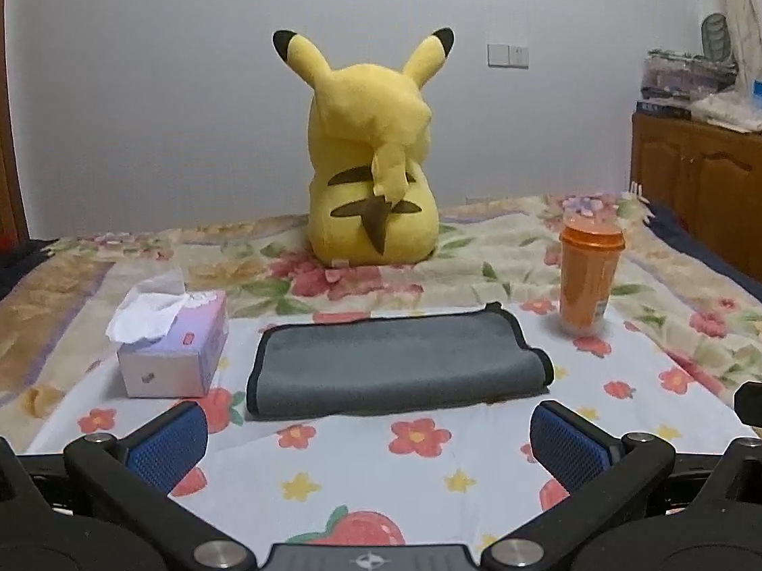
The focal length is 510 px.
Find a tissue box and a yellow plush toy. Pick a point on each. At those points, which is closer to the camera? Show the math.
Tissue box: at (178, 366), depth ≈ 46.3 cm
Yellow plush toy: at (373, 204), depth ≈ 79.7 cm
Compare the depths: 46.3 < 79.7
Answer: tissue box
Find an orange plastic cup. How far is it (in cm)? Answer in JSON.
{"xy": [594, 244], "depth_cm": 53.2}
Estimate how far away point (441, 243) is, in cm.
96.3
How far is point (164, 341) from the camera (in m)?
0.47
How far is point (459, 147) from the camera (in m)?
1.84
